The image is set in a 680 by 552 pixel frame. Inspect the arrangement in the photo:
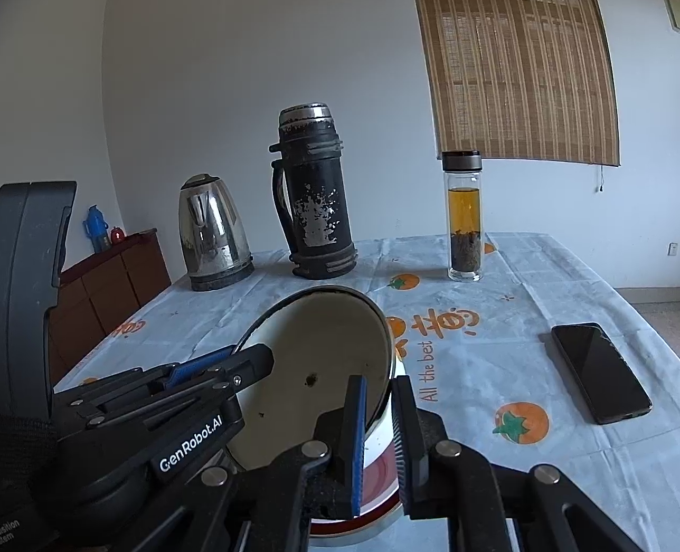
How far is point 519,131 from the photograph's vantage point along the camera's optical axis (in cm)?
142.0

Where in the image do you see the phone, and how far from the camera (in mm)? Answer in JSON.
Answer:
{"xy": [601, 371], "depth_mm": 238}

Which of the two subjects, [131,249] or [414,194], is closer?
[414,194]

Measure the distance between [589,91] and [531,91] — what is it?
1.216ft

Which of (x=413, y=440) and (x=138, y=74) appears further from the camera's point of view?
(x=138, y=74)

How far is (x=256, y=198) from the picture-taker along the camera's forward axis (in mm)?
1861

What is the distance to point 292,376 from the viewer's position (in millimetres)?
176

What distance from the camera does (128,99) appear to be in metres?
1.816

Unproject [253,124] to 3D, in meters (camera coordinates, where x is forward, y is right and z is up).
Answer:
(1.705, -0.515, 0.884)

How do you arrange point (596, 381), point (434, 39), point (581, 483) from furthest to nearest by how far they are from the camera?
point (434, 39) > point (596, 381) > point (581, 483)

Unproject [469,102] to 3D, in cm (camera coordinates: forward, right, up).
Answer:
(144.8, 65.5, 93.9)

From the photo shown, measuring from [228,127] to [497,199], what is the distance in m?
1.602

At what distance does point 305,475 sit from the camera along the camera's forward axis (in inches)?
2.62

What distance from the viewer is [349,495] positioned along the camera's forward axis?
62mm

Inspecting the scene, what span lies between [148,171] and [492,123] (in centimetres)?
225.4

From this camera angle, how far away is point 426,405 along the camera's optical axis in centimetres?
27.2

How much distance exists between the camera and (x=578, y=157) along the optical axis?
4.415ft

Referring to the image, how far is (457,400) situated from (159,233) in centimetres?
243.0
